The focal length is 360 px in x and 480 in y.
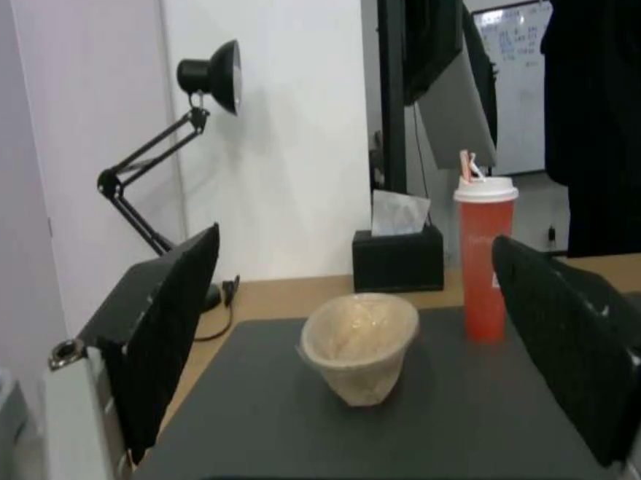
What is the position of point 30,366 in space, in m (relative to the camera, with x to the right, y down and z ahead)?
(-0.785, 0.257, 0.962)

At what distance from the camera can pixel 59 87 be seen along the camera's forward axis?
99.4 centimetres

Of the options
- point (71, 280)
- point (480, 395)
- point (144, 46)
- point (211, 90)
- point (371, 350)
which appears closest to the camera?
point (480, 395)

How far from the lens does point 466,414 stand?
0.41 m

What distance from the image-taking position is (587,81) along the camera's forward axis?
4.027ft

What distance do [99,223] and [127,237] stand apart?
0.09 m

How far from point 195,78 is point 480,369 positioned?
2.347ft

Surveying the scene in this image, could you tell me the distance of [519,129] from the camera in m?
2.66

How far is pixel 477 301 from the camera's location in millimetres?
541

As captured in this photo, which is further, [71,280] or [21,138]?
[71,280]

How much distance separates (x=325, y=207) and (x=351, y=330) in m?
0.45

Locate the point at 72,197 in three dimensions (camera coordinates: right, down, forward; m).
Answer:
(-0.718, -0.094, 1.034)

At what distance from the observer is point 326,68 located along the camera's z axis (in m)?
0.92

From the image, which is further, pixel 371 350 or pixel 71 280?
pixel 71 280

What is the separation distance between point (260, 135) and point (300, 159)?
121mm

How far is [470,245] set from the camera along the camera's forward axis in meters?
0.53

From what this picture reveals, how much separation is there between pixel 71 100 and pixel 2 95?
0.15 meters

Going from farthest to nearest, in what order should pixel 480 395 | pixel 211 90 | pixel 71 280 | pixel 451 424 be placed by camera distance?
pixel 71 280 → pixel 211 90 → pixel 480 395 → pixel 451 424

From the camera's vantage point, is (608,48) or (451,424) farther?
(608,48)

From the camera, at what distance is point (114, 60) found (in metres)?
0.97

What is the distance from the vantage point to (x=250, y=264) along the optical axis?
1.01 metres

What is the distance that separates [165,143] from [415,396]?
2.793 ft

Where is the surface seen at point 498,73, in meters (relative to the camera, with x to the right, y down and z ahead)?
(1.335, -0.940, 2.639)
